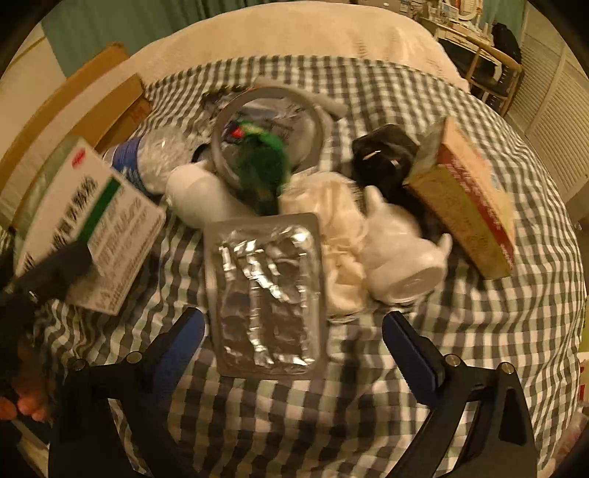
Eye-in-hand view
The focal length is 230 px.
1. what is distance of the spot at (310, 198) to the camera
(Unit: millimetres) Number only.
119
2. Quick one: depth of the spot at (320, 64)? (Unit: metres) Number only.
0.235
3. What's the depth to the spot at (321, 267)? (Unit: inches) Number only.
4.2
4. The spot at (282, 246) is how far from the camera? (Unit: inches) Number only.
4.2
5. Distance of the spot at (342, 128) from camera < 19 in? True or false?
True.
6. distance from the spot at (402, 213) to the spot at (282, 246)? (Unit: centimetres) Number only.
7.5
